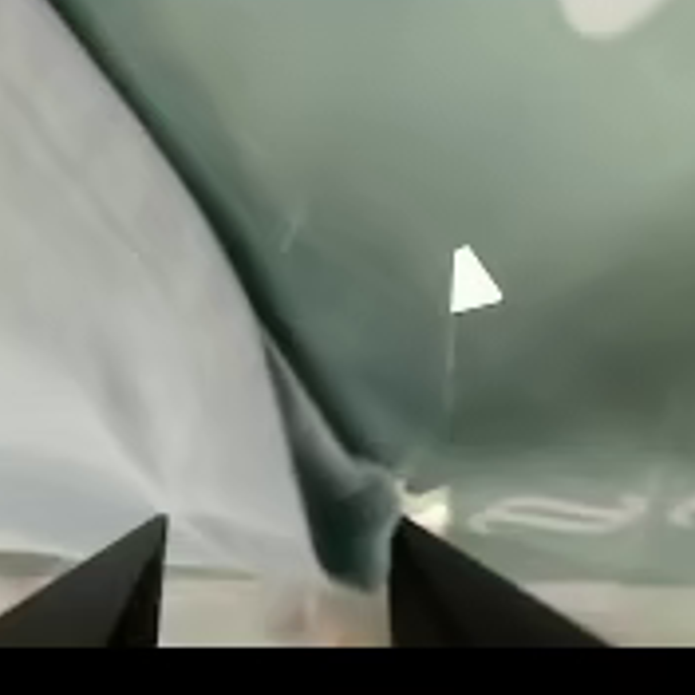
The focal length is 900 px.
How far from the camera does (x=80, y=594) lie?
14.4 cm

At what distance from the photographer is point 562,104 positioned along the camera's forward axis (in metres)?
0.13

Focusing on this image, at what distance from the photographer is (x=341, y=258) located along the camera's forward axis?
0.534 ft

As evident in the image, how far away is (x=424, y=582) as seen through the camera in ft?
0.54

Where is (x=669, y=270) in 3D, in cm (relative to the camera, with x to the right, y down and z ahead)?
(4.8, -1.2, 14.2)

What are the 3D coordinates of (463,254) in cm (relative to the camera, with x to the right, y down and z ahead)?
(1.9, -1.5, 15.3)

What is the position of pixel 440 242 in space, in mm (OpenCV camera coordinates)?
(15, -17, 152)

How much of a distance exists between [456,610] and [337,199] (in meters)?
0.07

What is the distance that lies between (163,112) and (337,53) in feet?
0.11

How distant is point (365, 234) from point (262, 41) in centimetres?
3.7

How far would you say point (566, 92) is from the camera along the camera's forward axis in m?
0.13

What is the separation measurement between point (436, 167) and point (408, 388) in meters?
0.06

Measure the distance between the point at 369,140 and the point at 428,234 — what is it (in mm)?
20

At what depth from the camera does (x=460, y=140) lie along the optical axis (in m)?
0.14

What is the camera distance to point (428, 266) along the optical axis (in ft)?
0.52

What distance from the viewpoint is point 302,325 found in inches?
7.10

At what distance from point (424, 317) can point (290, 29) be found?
58 mm

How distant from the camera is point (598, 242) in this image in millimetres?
142
